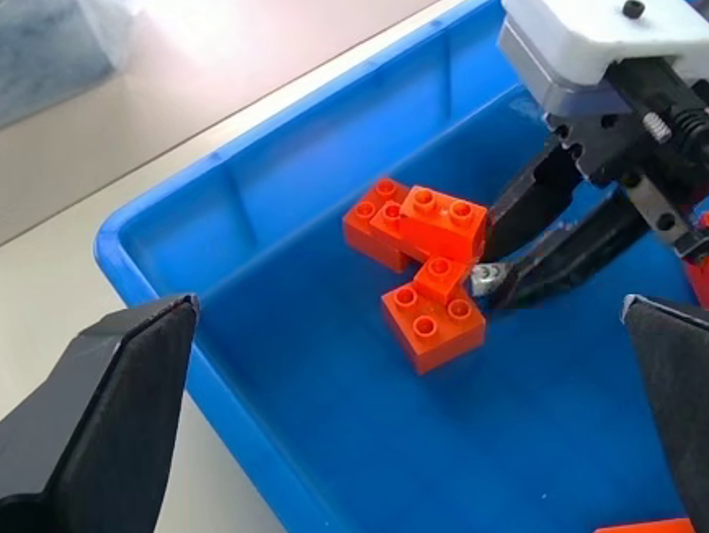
- Could you estimate how far the surface at (427, 113) is from the camera? No need to be exact.
- It's roughly 290mm from the lens.
- Tell me how far into the scene the surface at (417, 183) sits, measured from the camera. No need to be exact.
- Maybe 289mm.
- From the camera, how far is the surface at (520, 468)? No need to be exact.
- It's about 215mm away.
